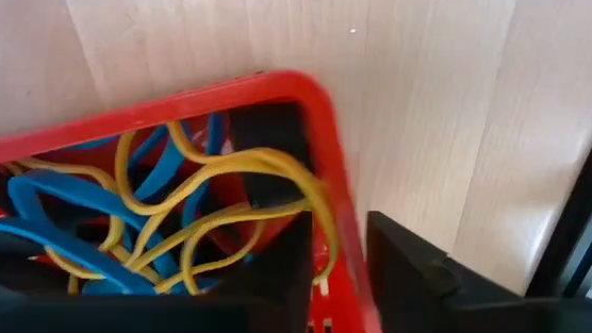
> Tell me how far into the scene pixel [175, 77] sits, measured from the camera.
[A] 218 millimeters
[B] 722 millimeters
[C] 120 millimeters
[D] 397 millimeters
[C] 120 millimeters
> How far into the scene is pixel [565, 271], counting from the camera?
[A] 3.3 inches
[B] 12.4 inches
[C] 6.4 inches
[C] 6.4 inches
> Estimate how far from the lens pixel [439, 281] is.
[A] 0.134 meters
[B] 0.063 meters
[B] 0.063 meters
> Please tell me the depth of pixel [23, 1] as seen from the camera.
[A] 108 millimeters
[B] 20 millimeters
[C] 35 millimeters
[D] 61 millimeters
[A] 108 millimeters
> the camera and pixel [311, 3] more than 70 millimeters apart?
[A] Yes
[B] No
[A] Yes
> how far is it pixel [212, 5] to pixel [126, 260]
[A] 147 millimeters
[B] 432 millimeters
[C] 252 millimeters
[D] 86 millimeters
[D] 86 millimeters
